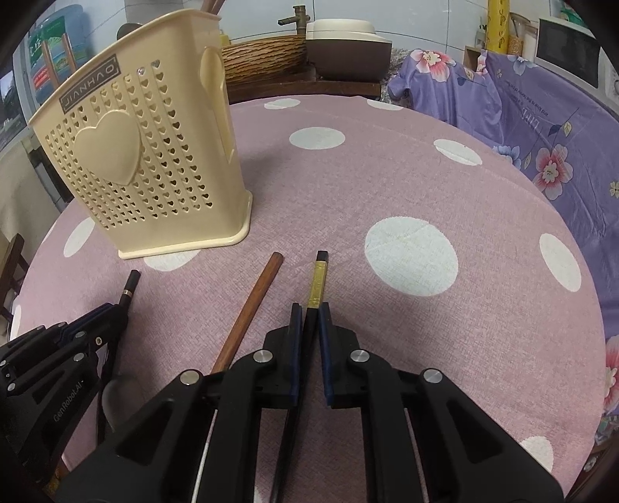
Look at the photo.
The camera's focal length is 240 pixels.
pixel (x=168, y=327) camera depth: 5.1 inches.
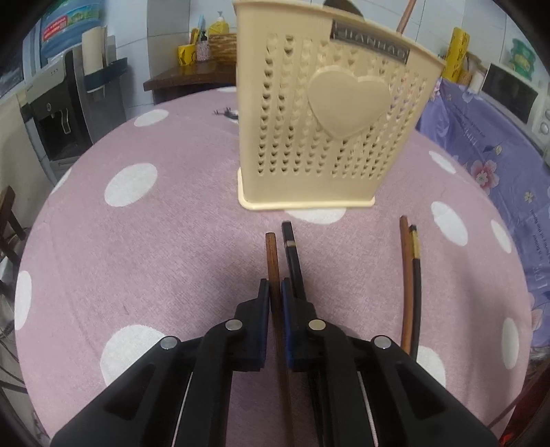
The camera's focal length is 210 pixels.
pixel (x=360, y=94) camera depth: 3.9 inches.
